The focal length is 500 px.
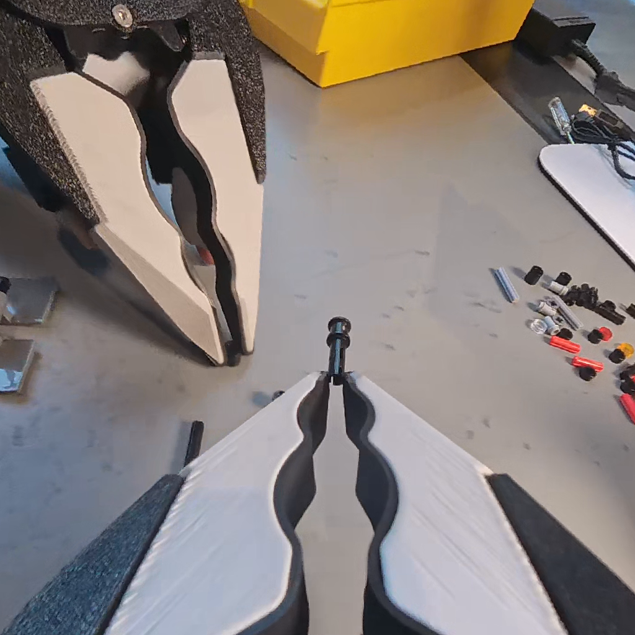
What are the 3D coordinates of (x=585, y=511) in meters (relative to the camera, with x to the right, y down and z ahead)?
(0.114, 0.083, 0.192)

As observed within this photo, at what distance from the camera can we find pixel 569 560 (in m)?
0.069

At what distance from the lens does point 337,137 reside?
0.352 meters

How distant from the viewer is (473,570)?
6.8cm

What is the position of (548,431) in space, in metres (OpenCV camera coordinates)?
(0.107, 0.054, 0.218)

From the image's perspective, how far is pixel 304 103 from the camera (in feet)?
1.219

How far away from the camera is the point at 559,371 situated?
0.246 metres

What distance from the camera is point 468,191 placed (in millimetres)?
344

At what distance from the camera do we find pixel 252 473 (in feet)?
0.300

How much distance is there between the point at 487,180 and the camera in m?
0.358

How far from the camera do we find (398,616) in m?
0.061
